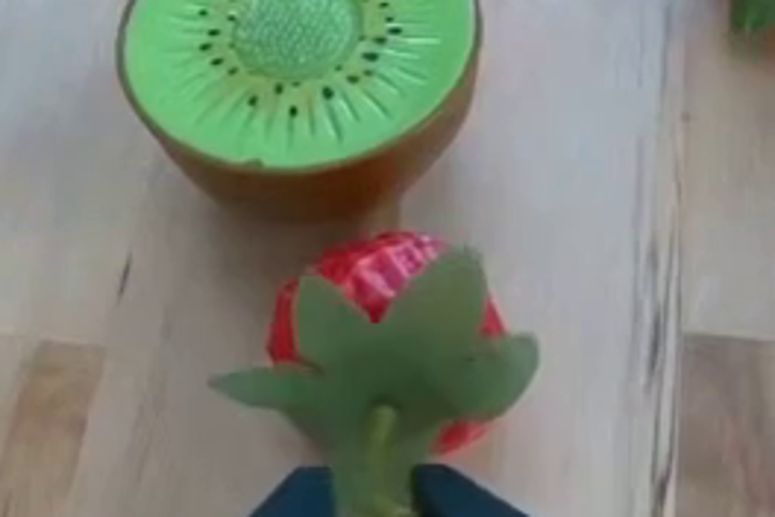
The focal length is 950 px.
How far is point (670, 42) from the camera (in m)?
0.158
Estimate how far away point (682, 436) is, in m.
0.132
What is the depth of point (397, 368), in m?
0.125
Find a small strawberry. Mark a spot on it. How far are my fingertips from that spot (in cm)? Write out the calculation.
Where the fingertips would meet: pixel (384, 497), depth ≈ 10.9 cm
Small strawberry: pixel (403, 368), depth ≈ 12.5 cm
Ahead = object depth − fingertip depth = 12.5 − 10.9 = 1.6 cm
Right of the fingertips ≈ 0.4 cm
Down from the fingertips ≈ -1.4 cm
Straight-line distance = √(ahead² + right² + down²) = √(1.6² + 0.4² + (-1.4)²) = 2.2 cm
